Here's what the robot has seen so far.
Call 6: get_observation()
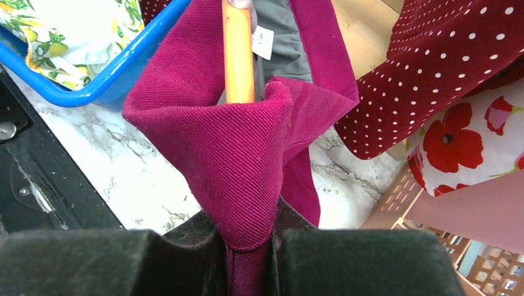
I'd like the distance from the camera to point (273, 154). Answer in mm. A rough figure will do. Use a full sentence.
Looking through the camera, point (273, 154) is about 73 mm away.
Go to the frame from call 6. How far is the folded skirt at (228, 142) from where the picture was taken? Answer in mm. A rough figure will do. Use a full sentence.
Relative to the camera, the folded skirt at (228, 142) sits at a depth of 67 mm.
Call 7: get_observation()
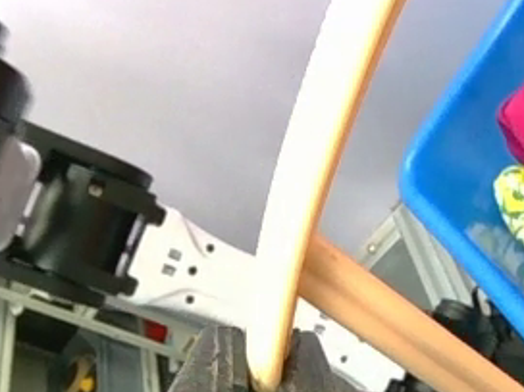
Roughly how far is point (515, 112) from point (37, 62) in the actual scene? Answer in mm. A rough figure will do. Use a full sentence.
The actual distance between point (515, 112) and point (37, 62) is close to 418 mm.
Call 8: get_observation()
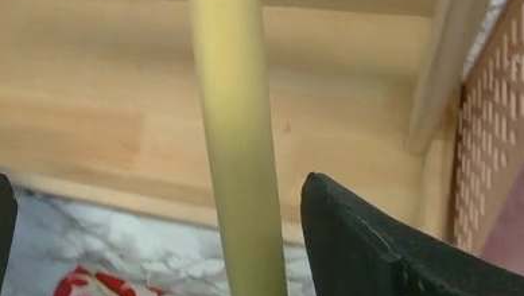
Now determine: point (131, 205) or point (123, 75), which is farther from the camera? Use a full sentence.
Comparing point (131, 205) with point (123, 75), the object at greater depth is point (123, 75).
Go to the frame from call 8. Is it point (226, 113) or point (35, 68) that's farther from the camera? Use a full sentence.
Of point (226, 113) and point (35, 68), the camera is farther from point (35, 68).
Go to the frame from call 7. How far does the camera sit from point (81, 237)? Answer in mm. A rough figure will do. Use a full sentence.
Measured from the camera, point (81, 237) is 497 mm away.
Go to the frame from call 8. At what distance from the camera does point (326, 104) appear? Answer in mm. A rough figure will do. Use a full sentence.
The distance from the camera to point (326, 104) is 545 mm.
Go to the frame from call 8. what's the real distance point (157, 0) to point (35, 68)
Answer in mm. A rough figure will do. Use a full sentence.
The distance from point (157, 0) to point (35, 68) is 151 mm.
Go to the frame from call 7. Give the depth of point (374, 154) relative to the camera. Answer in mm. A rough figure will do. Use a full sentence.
Point (374, 154) is at a depth of 834 mm.
